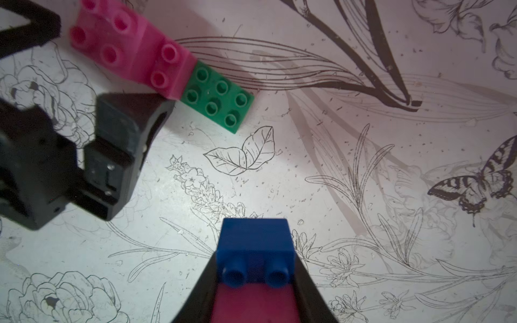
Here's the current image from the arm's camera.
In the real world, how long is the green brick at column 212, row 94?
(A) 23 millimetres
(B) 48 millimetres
B
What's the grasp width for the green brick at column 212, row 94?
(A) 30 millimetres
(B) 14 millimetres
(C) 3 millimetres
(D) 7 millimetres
A
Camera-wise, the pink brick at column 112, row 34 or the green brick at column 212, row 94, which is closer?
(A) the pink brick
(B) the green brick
A
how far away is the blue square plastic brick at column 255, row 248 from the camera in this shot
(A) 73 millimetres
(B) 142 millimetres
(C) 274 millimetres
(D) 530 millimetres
A
